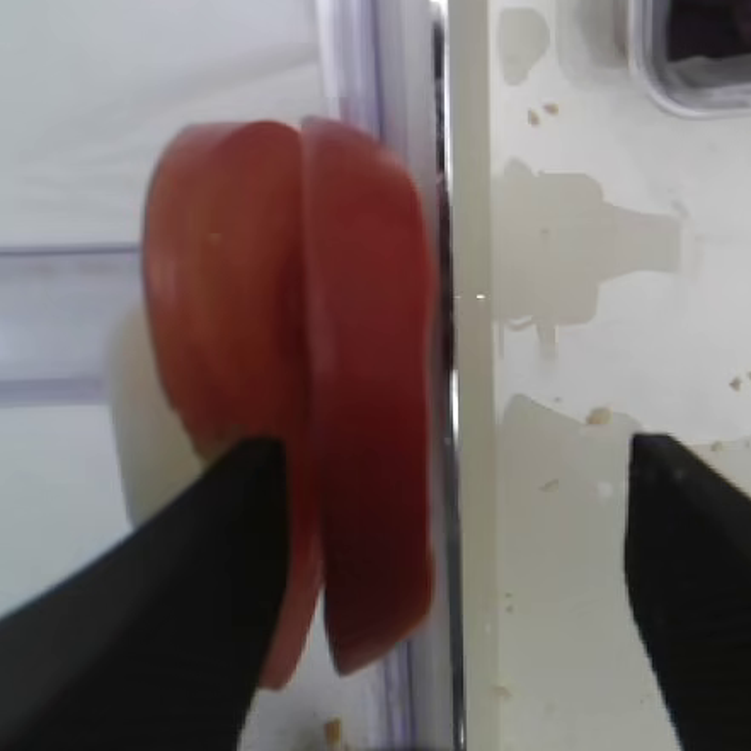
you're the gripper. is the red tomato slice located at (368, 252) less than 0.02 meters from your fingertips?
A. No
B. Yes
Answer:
A
